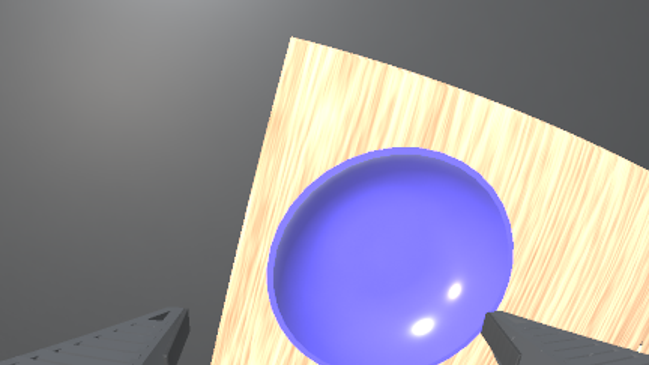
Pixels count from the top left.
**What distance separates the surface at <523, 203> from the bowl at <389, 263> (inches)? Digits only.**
3.3

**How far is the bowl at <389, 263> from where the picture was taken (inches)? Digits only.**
8.7

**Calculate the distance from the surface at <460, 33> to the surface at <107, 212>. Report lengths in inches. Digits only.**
34.6

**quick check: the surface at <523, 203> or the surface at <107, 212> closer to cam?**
surface at <523, 203>

